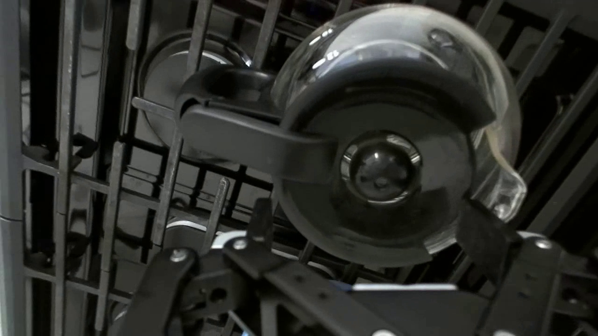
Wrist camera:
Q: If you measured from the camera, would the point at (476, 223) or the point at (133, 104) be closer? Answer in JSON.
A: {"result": "point at (476, 223)"}
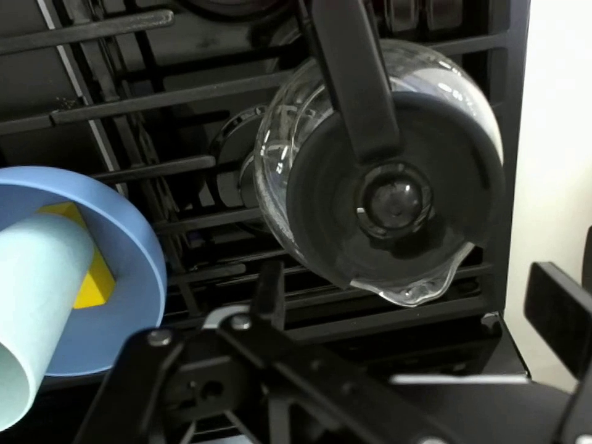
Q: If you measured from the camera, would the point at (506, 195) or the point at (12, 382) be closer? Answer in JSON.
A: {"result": "point at (12, 382)"}
